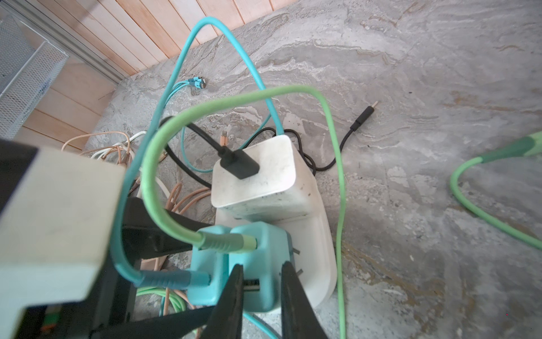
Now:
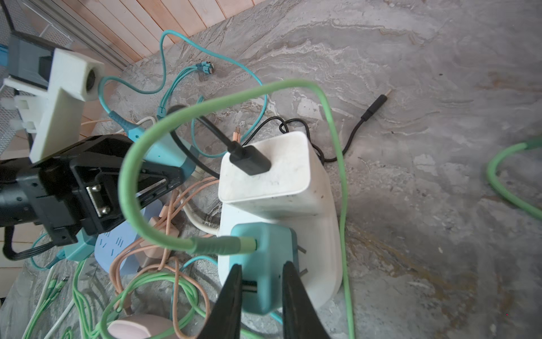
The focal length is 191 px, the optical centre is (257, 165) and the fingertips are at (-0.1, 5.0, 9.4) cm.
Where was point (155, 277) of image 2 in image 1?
[145, 290]
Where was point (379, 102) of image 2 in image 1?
[367, 113]
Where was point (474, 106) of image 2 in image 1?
[440, 122]
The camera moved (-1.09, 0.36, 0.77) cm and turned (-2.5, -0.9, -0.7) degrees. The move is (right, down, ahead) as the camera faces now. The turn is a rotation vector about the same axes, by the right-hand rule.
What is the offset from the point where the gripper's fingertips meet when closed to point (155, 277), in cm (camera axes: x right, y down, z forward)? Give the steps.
Match in image 1: (145, 290)
Lens distortion: small
Without the rotation = (145, 290) rotated by (2.5, 0.9, 0.7) degrees = (150, 276)
Parallax in x = 150 - 155 = -5 px, too small to triangulate
Estimated depth ~ 19.7 cm
Right of the camera ~ -10.5 cm
Down from the camera ~ 10.9 cm
Offset = (right, down, depth) - fingertips = (-10.5, 10.9, 19.7) - (-0.1, 5.0, 9.4) = (-10.4, 5.9, 10.3) cm
Would the fingertips close on that exact spot? no
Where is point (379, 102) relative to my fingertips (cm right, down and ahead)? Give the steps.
Match in image 1: (367, 113)
Lens distortion: small
Without the rotation = (367, 113) rotated by (2.5, 0.9, 0.7) degrees = (373, 105)
Parallax in x = 373 - 379 = -6 px, too small to triangulate
Estimated depth ~ 16.3 cm
Right of the camera ~ 10.5 cm
Down from the camera ~ -5.0 cm
Offset = (right, down, depth) - fingertips = (10.5, -5.0, 16.3) - (-0.1, 5.0, 9.4) = (10.6, -10.0, 6.9) cm
Would the fingertips close on that exact spot? no
